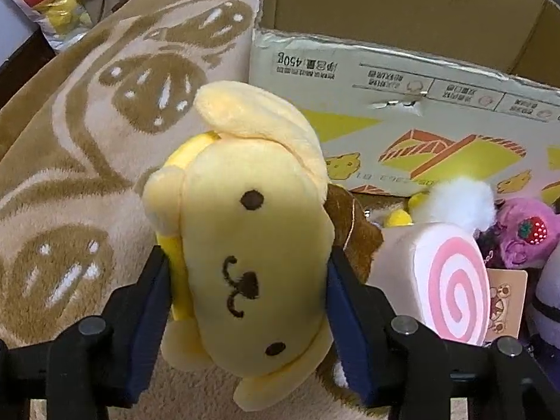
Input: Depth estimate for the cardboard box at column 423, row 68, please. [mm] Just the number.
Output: 144
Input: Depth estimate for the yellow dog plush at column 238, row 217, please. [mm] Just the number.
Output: 101
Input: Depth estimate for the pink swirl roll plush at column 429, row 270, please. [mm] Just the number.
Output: 137
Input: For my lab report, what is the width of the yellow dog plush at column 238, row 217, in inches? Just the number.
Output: 2.0
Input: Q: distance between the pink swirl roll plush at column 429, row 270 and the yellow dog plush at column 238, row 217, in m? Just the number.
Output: 0.093
